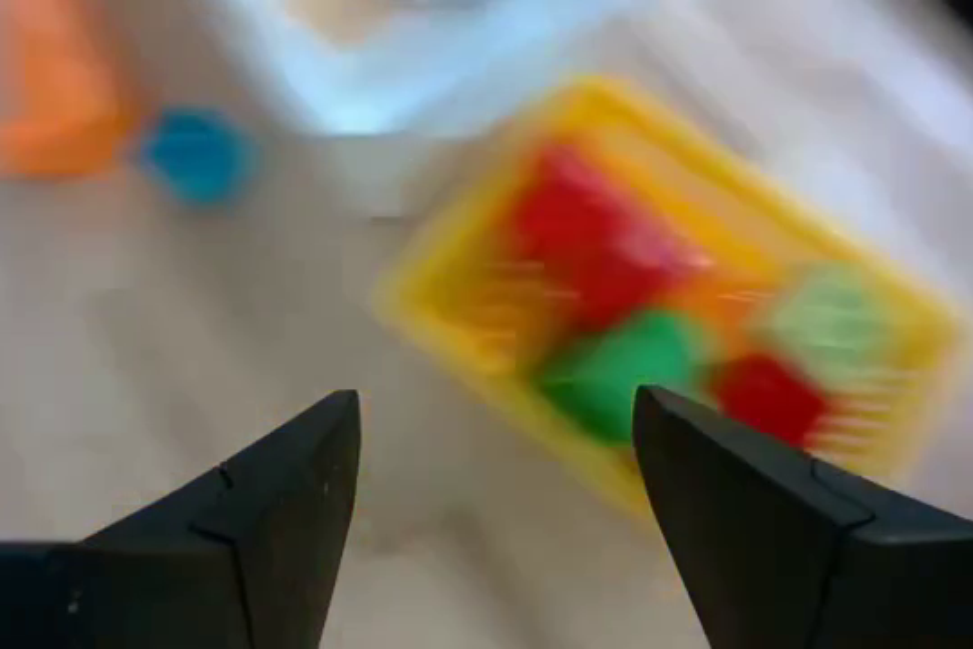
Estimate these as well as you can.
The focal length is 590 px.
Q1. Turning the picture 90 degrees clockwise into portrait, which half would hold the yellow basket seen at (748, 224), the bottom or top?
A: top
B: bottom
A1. B

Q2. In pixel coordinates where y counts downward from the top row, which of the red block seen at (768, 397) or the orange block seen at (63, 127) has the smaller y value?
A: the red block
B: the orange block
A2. B

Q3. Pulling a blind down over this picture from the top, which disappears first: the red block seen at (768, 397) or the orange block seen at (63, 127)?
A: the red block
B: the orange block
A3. B

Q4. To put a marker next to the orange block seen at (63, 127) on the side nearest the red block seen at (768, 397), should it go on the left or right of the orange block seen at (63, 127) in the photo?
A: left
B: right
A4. B

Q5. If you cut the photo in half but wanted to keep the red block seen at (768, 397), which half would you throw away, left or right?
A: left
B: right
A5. A

